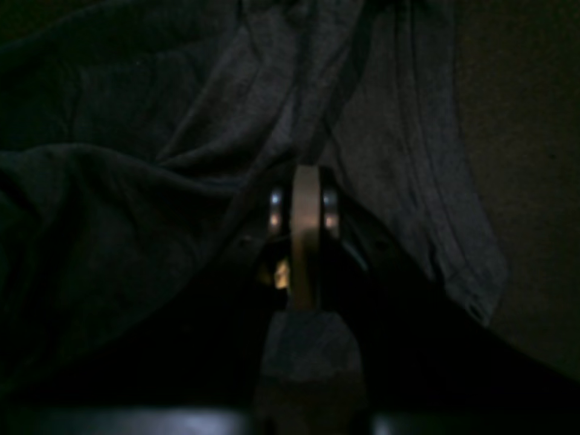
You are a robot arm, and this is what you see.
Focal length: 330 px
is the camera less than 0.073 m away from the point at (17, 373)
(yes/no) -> No.
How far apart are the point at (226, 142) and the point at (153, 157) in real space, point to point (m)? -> Between the point at (226, 142) and the point at (153, 157), the distance is 0.039 m.
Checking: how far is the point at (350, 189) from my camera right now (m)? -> From where the picture was taken, the point at (350, 189) is about 0.158 m away.
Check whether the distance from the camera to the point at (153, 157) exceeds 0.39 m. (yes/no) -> No.
